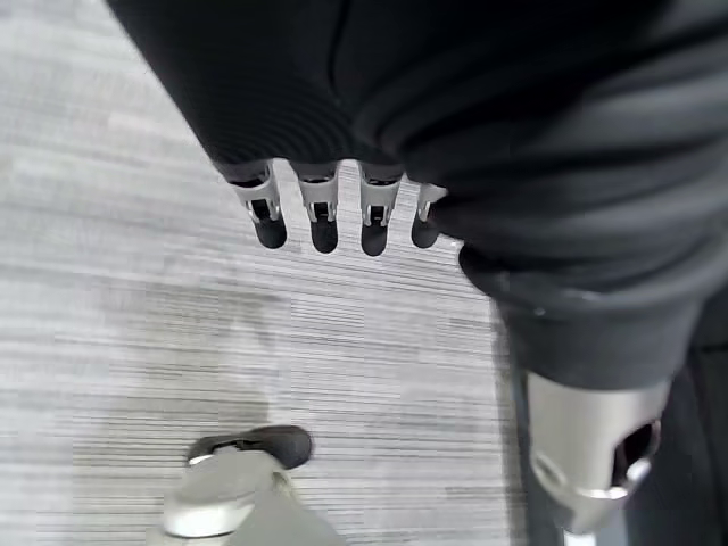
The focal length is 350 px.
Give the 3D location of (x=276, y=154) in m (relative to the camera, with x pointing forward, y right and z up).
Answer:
(0.088, -0.023, 0.034)

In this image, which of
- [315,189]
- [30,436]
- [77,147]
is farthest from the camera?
[77,147]

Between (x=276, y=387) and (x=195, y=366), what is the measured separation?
0.132 m

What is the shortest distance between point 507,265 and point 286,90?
0.049 metres

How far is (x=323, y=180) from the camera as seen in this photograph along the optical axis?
0.500 ft

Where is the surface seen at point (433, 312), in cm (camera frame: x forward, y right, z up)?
(70.0, 12.5, -3.8)

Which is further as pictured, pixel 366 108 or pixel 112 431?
pixel 112 431

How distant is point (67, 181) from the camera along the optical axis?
0.585m

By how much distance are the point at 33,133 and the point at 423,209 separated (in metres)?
0.775

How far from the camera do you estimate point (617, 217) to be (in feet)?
0.153

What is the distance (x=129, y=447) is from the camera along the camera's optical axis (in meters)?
0.519

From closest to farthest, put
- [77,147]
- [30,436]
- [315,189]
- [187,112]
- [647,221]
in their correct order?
[647,221]
[187,112]
[315,189]
[30,436]
[77,147]

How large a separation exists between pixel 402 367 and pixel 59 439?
52.5cm

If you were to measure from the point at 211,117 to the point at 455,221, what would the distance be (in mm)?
53

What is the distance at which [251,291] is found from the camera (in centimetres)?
61.7

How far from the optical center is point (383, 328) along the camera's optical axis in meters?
0.663

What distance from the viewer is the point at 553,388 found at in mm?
64

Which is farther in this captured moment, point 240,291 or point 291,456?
point 240,291

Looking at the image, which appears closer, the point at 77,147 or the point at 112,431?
the point at 112,431

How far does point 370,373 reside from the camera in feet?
2.086

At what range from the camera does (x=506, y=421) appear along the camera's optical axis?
68.4 centimetres

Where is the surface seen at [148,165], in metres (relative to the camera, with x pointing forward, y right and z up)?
(0.625, -0.391, 0.225)

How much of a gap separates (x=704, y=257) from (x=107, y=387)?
66.7 centimetres
